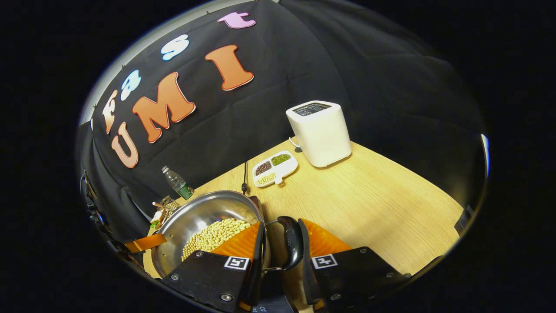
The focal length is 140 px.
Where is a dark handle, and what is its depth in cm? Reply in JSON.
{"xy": [292, 229], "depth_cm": 11.3}
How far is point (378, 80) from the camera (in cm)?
41.5
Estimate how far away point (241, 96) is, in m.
0.56
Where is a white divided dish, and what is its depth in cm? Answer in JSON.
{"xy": [284, 168], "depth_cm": 41.2}
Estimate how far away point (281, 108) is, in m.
0.63
